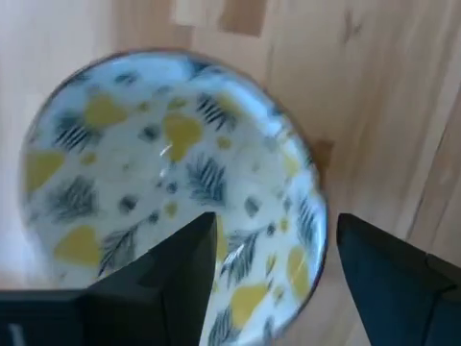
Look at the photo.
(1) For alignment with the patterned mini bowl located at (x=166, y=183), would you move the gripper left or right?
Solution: left
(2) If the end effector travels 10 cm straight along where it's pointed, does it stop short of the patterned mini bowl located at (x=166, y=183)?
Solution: no
